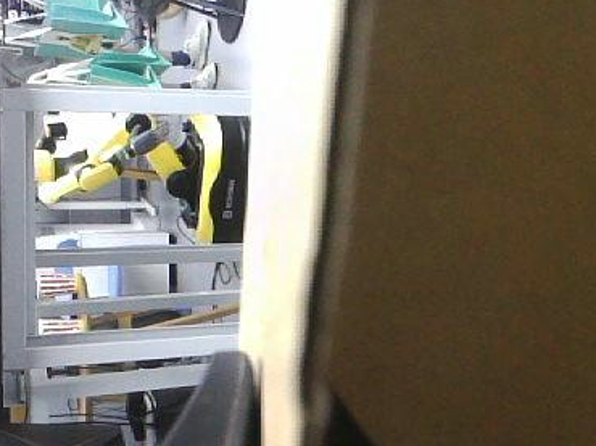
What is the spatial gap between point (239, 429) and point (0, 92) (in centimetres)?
176.9

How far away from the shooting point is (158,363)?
214.1 centimetres

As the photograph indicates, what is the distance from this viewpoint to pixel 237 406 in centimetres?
9.7

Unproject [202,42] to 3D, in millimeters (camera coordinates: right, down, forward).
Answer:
(-488, -922, 4018)

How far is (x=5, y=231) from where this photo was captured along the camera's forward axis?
181.8 centimetres

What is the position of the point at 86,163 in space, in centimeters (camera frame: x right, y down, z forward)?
(-103.0, -29.1, 382.6)

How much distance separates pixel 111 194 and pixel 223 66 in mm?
1047

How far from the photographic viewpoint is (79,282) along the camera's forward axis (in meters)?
4.13

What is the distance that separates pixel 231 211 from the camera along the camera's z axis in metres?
3.40

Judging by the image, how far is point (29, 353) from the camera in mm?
1922

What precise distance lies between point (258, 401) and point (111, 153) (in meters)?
3.81

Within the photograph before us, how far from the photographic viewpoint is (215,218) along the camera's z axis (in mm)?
3412

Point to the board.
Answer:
(556,176)

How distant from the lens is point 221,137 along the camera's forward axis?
3.26 m
